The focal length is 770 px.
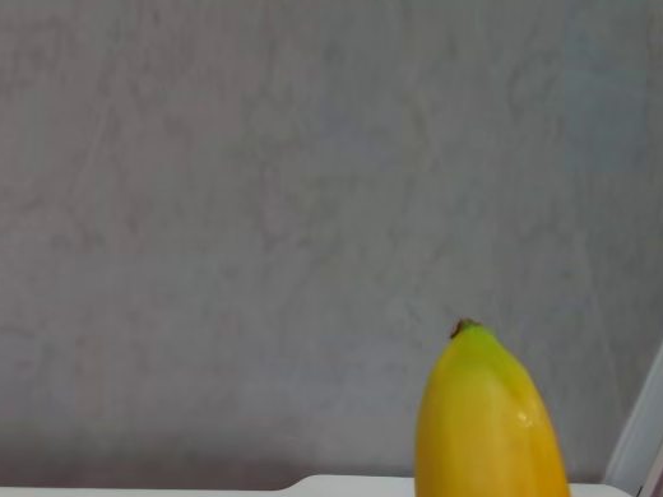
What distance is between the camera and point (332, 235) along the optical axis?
59.0cm

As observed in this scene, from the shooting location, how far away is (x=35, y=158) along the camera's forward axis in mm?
493

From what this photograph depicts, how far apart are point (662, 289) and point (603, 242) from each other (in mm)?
91

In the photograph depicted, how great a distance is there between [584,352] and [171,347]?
376 millimetres

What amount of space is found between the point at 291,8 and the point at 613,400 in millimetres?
484

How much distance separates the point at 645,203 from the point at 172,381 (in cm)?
42.3

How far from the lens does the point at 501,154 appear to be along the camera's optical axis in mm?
612

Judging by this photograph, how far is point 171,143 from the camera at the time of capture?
525mm

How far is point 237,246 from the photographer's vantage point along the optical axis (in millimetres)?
569

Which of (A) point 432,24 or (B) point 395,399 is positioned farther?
(B) point 395,399

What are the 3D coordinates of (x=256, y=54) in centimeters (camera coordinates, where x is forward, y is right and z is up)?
(52.5, -5.1, 13.2)

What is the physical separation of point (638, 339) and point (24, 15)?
23.05 inches

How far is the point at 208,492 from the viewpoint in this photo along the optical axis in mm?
601

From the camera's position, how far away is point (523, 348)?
27.14 inches

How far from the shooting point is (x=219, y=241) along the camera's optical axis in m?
0.56

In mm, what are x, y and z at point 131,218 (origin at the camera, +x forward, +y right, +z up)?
(533, -138, 21)

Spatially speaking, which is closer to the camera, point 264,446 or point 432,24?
point 432,24

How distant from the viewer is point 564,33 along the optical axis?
59.0 centimetres

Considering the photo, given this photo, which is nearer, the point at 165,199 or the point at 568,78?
the point at 165,199

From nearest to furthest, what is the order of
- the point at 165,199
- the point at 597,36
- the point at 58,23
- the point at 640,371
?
the point at 58,23 < the point at 165,199 < the point at 597,36 < the point at 640,371

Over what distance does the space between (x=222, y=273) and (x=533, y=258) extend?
0.26m

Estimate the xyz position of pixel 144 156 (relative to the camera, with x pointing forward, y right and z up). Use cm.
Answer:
(52.1, -12.6, 6.3)

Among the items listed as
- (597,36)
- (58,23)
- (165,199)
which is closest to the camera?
(58,23)
